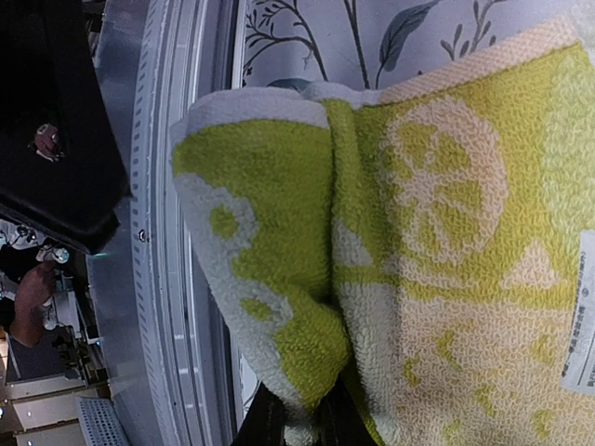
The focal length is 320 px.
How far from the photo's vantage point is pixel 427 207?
2.76 inches

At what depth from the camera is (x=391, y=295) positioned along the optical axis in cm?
7.7

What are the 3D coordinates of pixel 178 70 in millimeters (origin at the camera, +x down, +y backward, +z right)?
(-100, -186, -80)

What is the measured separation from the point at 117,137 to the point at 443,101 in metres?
0.34

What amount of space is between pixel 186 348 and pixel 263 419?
0.16 metres

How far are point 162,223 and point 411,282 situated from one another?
0.18m

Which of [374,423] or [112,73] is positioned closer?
[374,423]

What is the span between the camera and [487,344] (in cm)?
6.1

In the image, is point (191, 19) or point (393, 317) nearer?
point (393, 317)

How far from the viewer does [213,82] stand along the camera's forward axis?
0.553ft

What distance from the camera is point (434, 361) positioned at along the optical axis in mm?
70

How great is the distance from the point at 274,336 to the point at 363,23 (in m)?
0.10

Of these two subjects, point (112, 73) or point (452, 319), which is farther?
point (112, 73)

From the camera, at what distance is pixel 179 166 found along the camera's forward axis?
2.74 inches

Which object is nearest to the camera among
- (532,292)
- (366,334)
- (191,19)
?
(532,292)

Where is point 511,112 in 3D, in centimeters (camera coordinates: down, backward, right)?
(-2.3, -5.5, 4.6)

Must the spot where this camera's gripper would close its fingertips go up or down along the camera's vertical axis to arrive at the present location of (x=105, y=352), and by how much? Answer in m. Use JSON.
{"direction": "down", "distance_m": 0.211}

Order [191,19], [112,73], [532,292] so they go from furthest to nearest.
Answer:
[112,73] > [191,19] > [532,292]

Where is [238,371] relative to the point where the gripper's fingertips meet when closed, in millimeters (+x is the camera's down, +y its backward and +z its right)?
(29, -63, -34)

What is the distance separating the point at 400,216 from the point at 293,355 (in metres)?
0.04

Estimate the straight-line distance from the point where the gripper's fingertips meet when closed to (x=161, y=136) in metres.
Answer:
0.19

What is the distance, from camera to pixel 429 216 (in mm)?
70

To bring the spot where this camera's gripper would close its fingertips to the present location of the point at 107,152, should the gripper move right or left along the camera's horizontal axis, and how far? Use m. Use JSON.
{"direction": "left", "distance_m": 0.043}

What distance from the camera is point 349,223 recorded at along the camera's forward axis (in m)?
0.08

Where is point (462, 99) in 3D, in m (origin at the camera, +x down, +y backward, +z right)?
(-0.028, -0.063, 0.038)

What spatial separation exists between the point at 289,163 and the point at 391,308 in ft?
0.15

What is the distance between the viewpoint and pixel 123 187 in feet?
0.20
